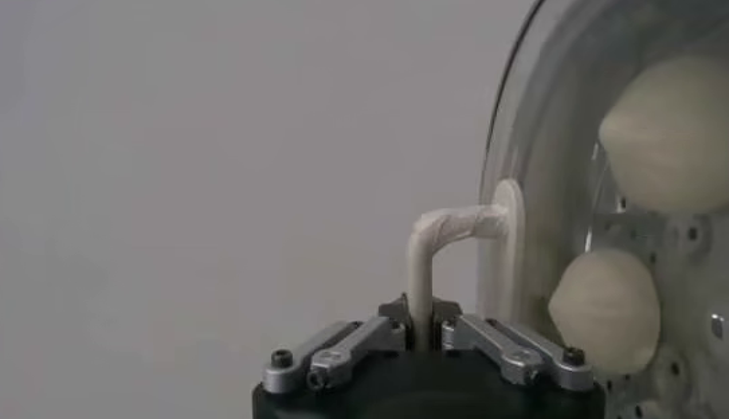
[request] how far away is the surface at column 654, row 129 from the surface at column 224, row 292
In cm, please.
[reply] 44.9 centimetres
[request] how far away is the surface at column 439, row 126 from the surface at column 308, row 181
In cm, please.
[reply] 17.2 centimetres
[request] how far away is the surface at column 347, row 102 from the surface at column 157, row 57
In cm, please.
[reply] 22.5 centimetres
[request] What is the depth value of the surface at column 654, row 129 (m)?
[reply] 0.186 metres
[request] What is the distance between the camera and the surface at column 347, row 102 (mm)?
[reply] 536 millimetres
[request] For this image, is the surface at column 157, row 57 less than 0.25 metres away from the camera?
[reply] No
